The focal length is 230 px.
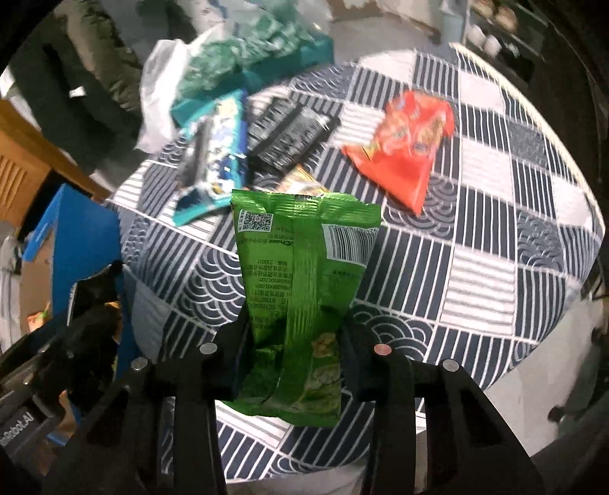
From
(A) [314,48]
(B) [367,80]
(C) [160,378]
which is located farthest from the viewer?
(A) [314,48]

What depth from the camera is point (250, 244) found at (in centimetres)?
8.8

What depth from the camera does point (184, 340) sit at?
0.610 ft

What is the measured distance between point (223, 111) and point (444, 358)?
0.32 m

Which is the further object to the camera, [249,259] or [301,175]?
[301,175]

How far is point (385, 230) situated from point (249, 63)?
35.1cm

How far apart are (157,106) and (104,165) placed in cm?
33.3

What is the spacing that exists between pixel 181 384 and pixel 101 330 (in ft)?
0.23

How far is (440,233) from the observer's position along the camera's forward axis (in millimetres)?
183

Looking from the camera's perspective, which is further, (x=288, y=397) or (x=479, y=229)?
(x=479, y=229)

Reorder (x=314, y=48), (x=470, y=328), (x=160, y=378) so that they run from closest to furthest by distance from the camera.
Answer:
1. (x=160, y=378)
2. (x=470, y=328)
3. (x=314, y=48)

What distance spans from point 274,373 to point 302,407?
1.01 inches

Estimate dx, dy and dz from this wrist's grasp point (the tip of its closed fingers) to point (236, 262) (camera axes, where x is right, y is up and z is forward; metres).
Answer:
(-0.054, 0.021, 0.083)

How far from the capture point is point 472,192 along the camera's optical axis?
0.19m

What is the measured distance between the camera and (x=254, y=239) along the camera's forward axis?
8.8 centimetres

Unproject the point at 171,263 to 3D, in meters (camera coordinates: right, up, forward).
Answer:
(-0.125, -0.017, 0.215)

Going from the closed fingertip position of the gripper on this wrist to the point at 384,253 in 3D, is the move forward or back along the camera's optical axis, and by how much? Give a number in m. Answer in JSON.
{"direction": "forward", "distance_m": 0.062}

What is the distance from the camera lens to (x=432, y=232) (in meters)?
0.19

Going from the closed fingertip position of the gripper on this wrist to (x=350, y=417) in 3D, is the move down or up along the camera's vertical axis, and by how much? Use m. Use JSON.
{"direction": "down", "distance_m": 0.092}

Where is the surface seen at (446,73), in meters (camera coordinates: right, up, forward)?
(0.220, 0.252, 0.217)

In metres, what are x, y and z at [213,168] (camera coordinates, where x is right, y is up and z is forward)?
(-0.077, 0.074, 0.204)

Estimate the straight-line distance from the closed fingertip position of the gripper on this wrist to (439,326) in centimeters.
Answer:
11.7

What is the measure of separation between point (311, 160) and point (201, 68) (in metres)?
0.26

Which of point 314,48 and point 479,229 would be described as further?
point 314,48

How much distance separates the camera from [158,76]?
306 millimetres

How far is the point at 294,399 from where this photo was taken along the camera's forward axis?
0.10m

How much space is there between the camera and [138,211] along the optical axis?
25.3cm
